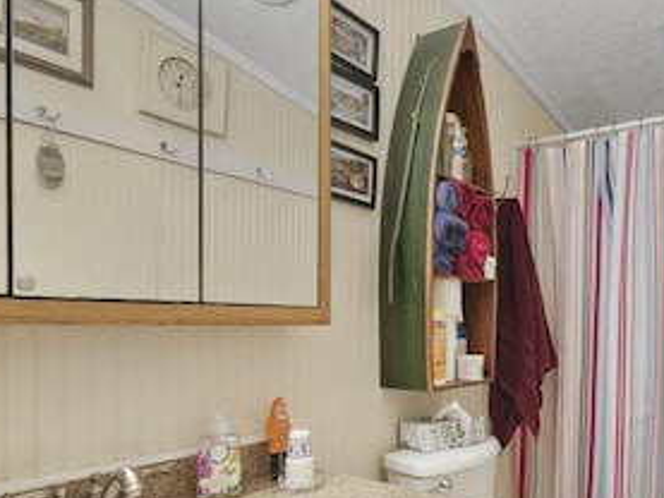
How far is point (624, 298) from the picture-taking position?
176cm

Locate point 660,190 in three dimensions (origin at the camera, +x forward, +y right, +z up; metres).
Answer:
(1.74, 1.14, 0.21)

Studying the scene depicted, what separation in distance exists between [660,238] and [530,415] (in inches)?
30.3

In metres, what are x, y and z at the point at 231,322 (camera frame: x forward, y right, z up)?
(1.08, -0.17, -0.15)

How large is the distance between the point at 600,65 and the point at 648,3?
38 centimetres

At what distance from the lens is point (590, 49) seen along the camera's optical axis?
6.61 feet

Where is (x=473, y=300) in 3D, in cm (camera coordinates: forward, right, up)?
(168, 46, -17)

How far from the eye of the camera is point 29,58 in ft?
3.15

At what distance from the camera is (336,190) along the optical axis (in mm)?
1405

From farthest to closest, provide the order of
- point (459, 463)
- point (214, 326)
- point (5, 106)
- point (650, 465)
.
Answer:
1. point (650, 465)
2. point (459, 463)
3. point (214, 326)
4. point (5, 106)

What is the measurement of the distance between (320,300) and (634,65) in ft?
5.48

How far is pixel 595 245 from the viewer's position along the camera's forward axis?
189cm

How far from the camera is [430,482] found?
1324 mm

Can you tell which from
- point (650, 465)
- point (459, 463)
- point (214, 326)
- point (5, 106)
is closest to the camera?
point (5, 106)

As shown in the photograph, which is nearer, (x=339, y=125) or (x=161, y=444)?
(x=161, y=444)

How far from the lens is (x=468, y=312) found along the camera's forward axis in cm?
169

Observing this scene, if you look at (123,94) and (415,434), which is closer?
(123,94)

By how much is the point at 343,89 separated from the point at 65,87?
66 centimetres

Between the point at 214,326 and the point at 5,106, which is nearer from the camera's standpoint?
the point at 5,106

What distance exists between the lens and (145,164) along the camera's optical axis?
1.04 meters

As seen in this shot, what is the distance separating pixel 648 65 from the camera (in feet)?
6.71

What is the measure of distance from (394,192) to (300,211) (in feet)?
1.17

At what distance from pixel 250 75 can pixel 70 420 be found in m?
0.71
